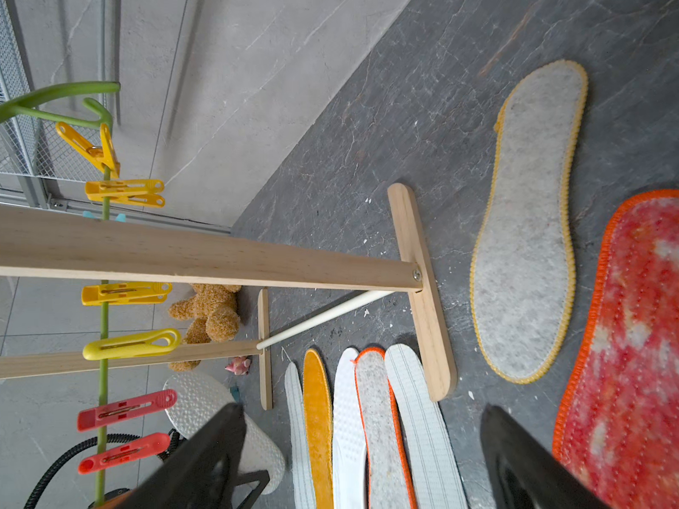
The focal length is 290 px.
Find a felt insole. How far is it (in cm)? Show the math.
Location: (523, 271)
Edges: (516, 382), (535, 70)
Size in the image = sqrt((535 - 516)^2 + (382 - 70)^2) = 313 px
Real size ≈ 23.9 cm
Distance from the camera = focal length * real size / size in the image = 290 * 23.9 / 313 = 22.1 cm
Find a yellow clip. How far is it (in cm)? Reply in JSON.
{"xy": [136, 345], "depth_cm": 20.0}
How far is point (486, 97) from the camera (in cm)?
27.5
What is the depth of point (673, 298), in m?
0.165
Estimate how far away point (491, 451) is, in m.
0.088
